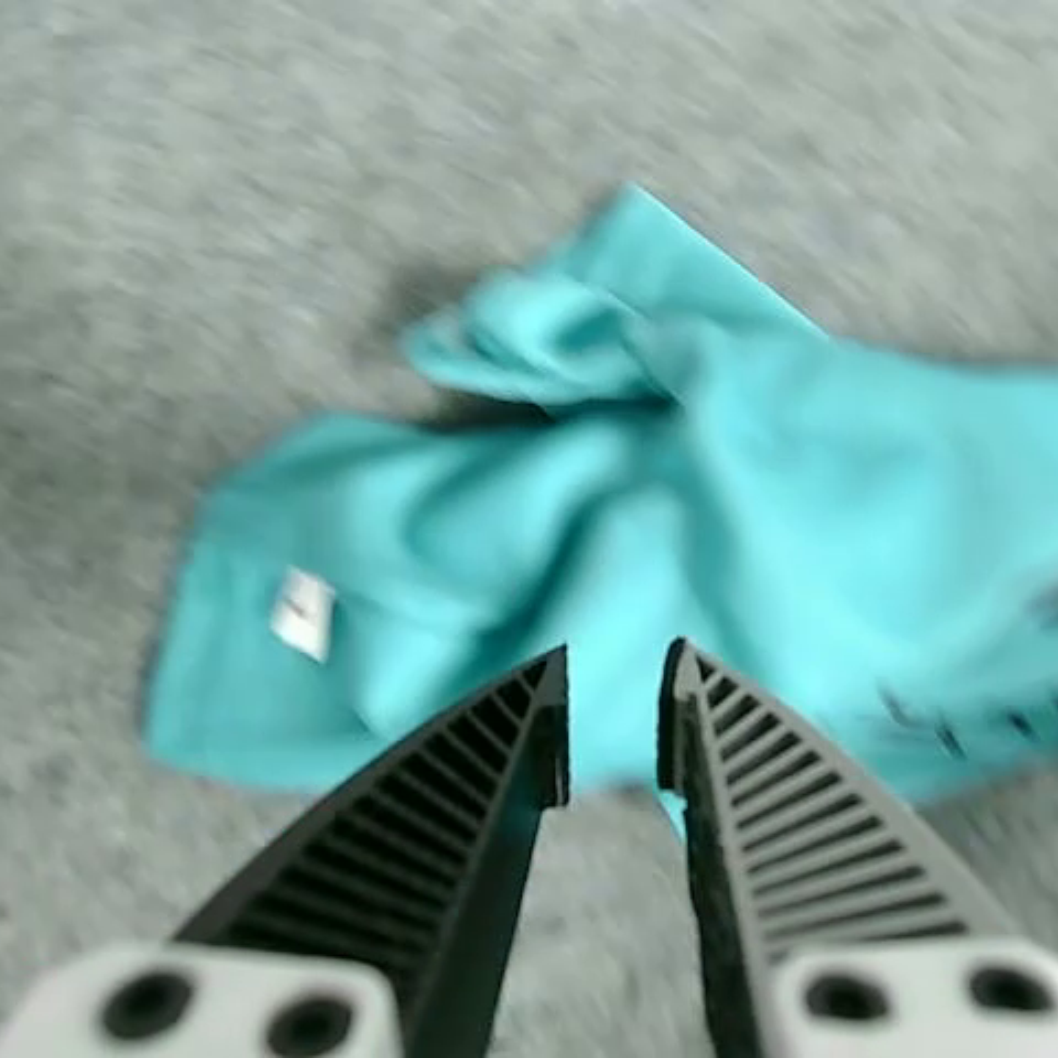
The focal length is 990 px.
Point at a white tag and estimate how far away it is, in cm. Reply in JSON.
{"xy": [300, 622], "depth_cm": 22.0}
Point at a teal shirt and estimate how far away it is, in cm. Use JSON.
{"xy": [986, 571], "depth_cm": 21.4}
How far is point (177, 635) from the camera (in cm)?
22.6
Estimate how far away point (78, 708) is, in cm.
22.4
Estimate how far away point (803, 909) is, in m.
0.083
